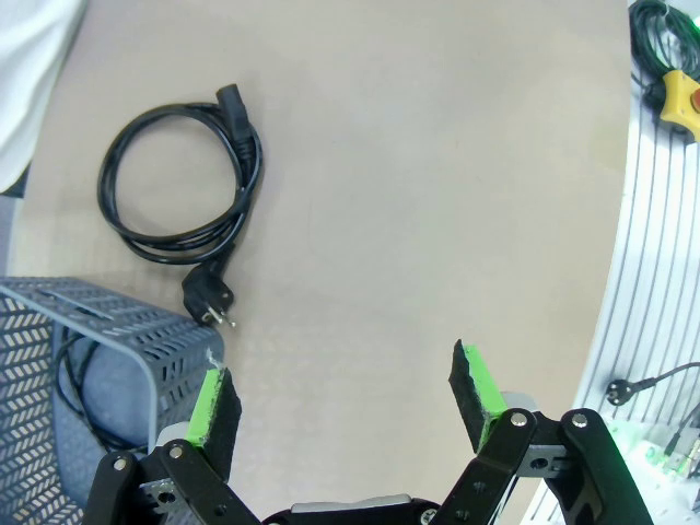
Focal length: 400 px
Please estimate how far the point at <551, 408> lies from the point at <370, 474>. (in mm)
Answer:
169 millimetres
Let me know the depth of the point at <294, 59>. (in mm)
Answer:
306 millimetres
Distance of the point at <596, 170> from the lens? (in mm)
Answer:
289 millimetres
Can you estimate how far the point at <294, 59> is from the point at <596, 170>? (in mm)
Answer:
276 millimetres
From where this photo was taken, how far away is the point at <346, 46>? (in mm)
Answer:
302 millimetres
